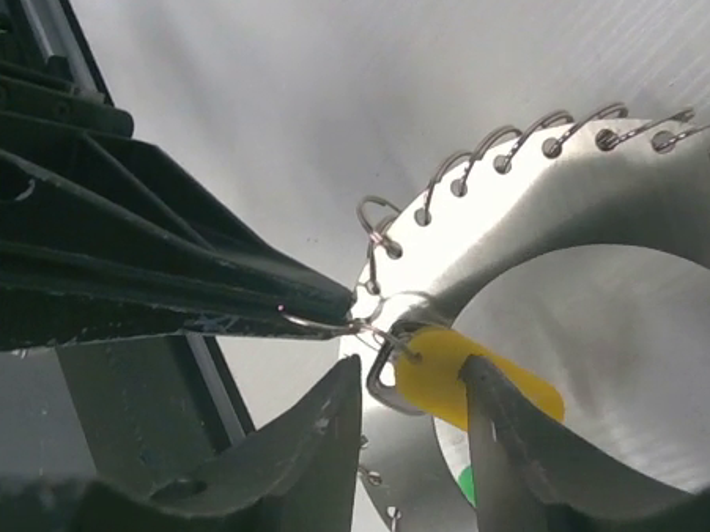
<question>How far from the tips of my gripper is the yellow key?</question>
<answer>0.005 m.</answer>
